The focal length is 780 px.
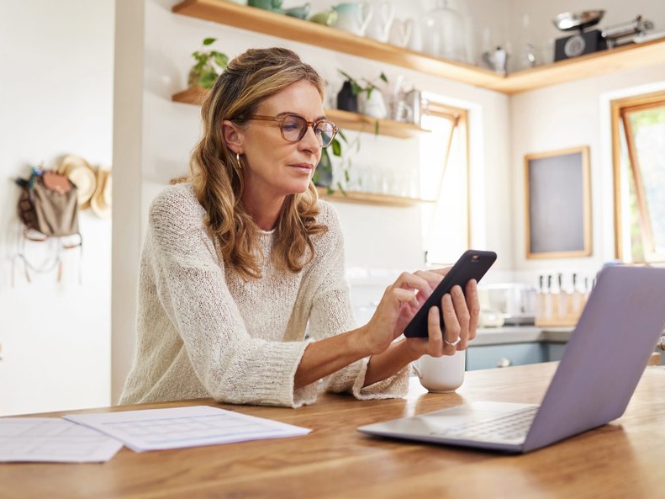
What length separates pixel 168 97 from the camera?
343cm

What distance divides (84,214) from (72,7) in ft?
4.13

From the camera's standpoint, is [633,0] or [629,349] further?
[633,0]

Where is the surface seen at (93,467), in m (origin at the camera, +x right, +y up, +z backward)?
(-0.25, -0.23, -0.82)

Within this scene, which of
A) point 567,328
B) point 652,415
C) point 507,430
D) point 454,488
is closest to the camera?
point 454,488

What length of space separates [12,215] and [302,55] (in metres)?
1.87

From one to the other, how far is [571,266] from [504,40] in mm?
1586

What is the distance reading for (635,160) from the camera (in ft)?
15.3

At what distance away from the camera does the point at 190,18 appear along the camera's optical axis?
3.52 m

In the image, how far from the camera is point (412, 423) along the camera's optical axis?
1006 mm

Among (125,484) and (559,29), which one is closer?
(125,484)

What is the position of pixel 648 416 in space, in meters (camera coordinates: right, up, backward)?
(0.49, -0.26, -1.20)

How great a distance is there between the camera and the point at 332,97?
13.1 ft

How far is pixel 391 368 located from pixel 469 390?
0.63 feet

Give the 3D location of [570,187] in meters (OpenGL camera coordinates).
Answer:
(1.47, 0.39, -4.81)

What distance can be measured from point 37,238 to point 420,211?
2219mm

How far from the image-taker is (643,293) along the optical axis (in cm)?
98

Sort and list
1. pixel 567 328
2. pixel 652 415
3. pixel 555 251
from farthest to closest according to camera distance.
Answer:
1. pixel 555 251
2. pixel 567 328
3. pixel 652 415

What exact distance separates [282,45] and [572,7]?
204cm

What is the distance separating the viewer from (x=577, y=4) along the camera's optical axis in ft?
15.8

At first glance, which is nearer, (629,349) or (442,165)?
(629,349)

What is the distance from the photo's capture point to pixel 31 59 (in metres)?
4.48

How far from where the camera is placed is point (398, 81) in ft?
13.9
